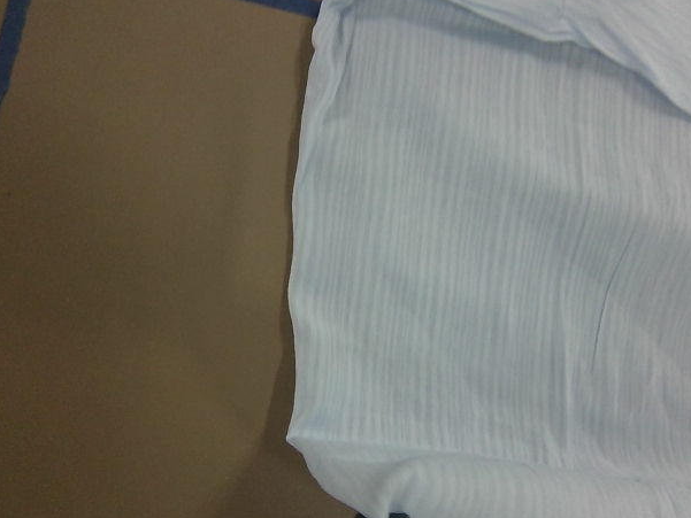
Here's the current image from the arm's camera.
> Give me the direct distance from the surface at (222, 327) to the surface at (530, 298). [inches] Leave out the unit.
6.2
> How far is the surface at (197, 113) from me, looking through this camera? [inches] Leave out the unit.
10.2
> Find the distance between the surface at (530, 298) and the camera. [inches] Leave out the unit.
11.0
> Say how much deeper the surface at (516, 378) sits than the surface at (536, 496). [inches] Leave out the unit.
1.8
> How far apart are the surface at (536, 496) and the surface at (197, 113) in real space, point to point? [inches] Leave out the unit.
9.2
